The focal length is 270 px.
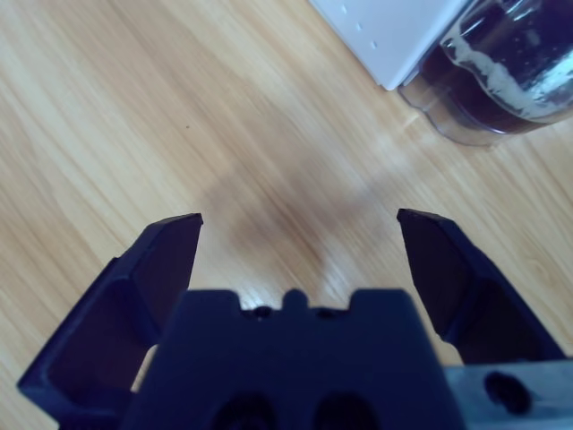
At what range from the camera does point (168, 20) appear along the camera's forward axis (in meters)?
0.156

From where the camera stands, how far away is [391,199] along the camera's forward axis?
16.2cm

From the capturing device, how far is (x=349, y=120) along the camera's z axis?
160 mm

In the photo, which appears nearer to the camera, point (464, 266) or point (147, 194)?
point (464, 266)

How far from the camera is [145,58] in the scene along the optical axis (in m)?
0.157

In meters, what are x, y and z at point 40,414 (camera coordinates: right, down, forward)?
(-0.165, 0.122, 0.164)

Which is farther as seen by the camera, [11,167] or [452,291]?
[11,167]

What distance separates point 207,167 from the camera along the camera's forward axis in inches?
6.30

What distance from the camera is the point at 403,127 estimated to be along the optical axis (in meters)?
0.160

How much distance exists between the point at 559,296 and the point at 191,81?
265 millimetres

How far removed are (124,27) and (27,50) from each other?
0.065m

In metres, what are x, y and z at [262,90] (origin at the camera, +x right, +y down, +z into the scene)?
(-0.019, -0.082, 0.158)

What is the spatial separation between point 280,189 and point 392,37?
9.3cm

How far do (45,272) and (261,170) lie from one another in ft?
0.484

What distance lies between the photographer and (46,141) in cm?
15.8

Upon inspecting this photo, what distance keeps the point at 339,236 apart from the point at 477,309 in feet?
0.299

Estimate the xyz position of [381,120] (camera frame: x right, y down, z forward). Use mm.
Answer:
(53, -65, 160)

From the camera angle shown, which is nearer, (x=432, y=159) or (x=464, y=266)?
(x=464, y=266)

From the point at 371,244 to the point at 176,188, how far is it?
0.123m

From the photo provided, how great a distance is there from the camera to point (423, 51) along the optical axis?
118 mm

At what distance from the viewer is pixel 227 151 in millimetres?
160
